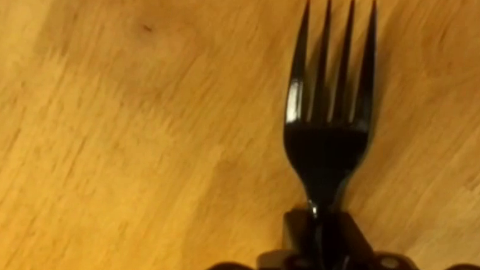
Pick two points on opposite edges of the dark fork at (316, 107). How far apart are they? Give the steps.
Physical span ≈ 2.8 cm
Edge pixels: (286, 105), (371, 111)
Span in pixels = sqrt((371 - 286)^2 + (111 - 105)^2) = 85 px
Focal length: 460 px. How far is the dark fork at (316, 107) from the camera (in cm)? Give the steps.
Depth = focal length * physical span / span in pixels = 460 * 2.8 / 85 = 15.2 cm
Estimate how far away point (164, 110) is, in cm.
16.3
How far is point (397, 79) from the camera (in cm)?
15.1
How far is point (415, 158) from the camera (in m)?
0.159
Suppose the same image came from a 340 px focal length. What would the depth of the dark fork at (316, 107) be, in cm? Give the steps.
Depth = focal length * physical span / span in pixels = 340 * 2.8 / 85 = 11.2 cm
